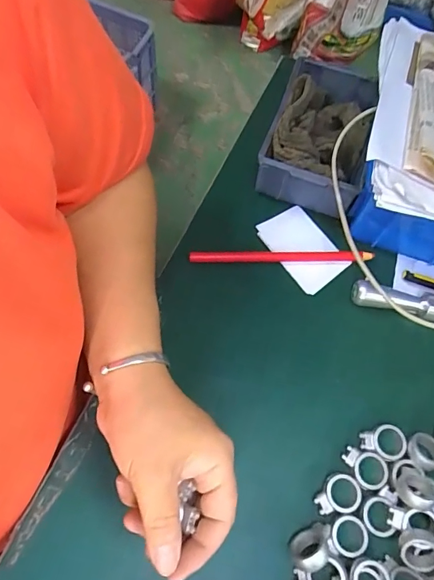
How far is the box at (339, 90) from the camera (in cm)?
40.7
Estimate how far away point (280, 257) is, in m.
0.380
